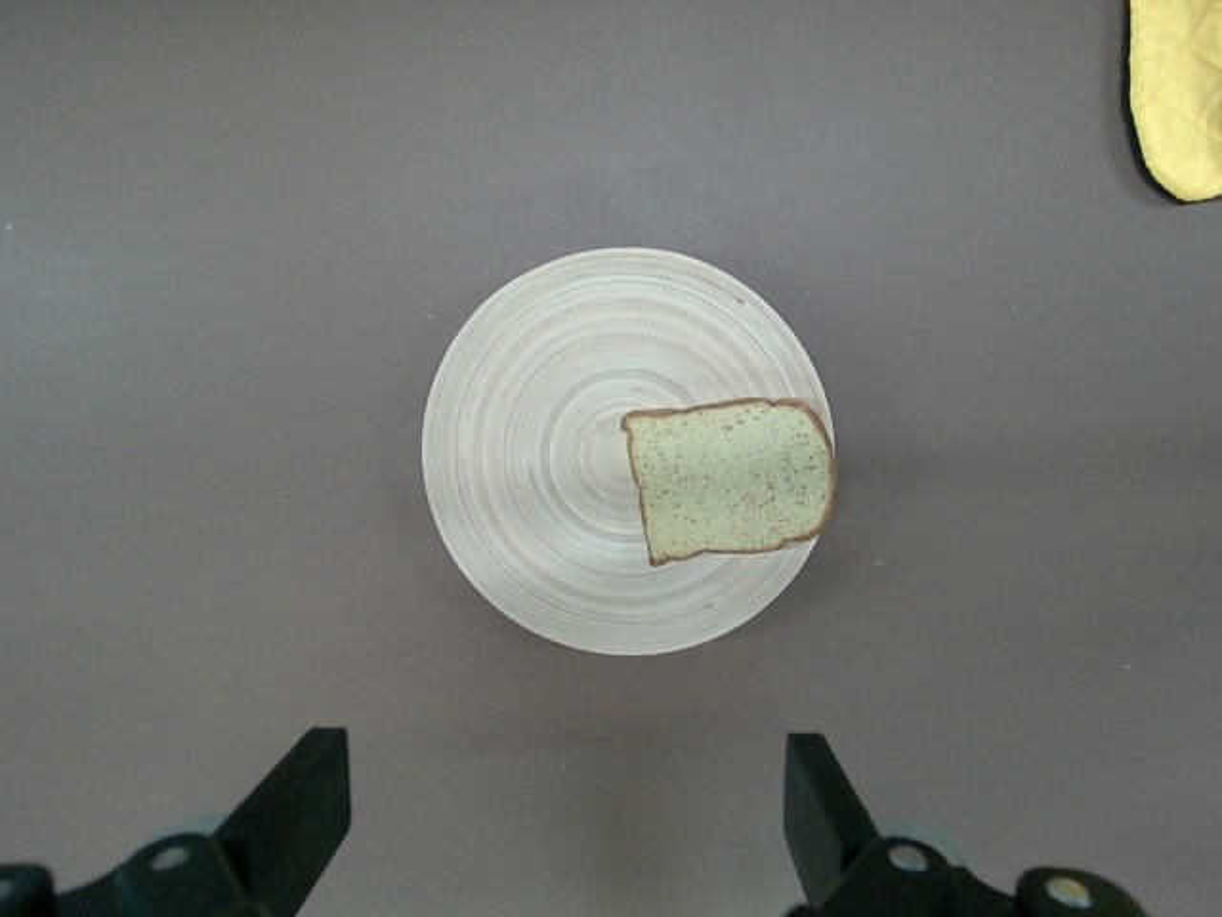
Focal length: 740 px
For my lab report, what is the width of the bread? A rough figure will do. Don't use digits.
fourteen centimetres
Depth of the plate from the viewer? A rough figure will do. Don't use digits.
fifty-three centimetres
